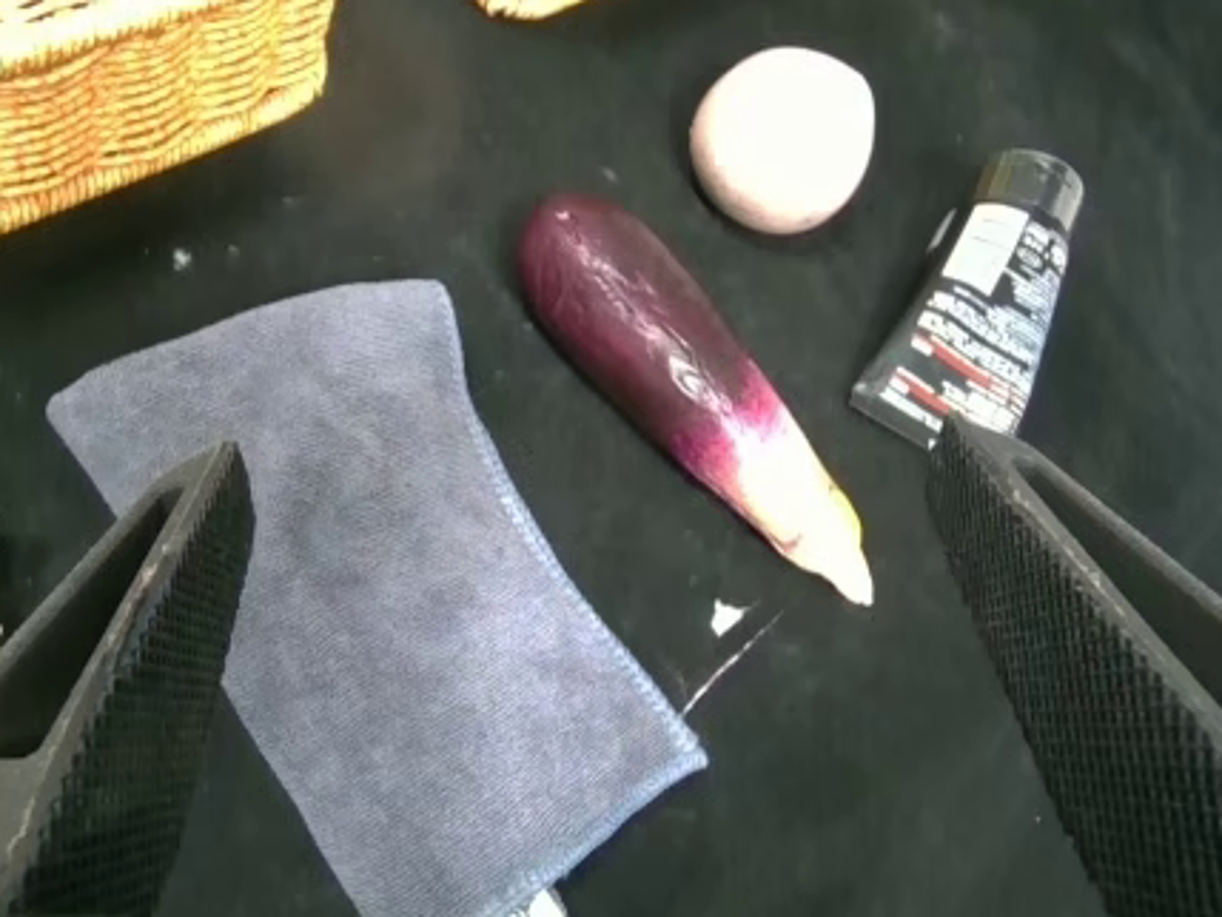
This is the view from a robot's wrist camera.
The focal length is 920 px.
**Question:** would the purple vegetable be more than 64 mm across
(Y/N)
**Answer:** N

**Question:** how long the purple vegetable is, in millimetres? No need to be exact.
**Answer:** 168 mm

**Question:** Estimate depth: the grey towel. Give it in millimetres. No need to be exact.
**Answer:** 235 mm

